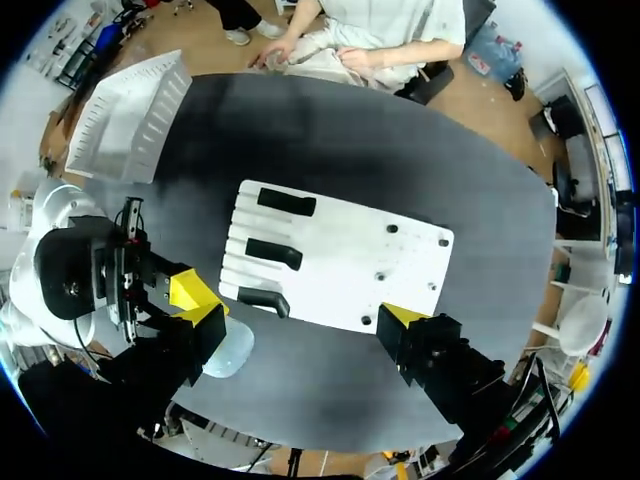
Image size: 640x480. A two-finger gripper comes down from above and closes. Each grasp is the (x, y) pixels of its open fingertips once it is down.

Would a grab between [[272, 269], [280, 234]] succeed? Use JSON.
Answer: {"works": true}

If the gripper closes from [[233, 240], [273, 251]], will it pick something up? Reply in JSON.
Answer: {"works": false, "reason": "finger_hits_object"}

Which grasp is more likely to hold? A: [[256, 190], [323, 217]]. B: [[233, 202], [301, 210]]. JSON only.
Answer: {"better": "A", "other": "finger_hits_object"}

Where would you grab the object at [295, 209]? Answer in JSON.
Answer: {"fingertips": [[283, 221], [293, 187]]}

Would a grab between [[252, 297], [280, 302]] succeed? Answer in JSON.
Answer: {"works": false, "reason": "too_narrow"}

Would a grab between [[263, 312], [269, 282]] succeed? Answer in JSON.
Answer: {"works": true}

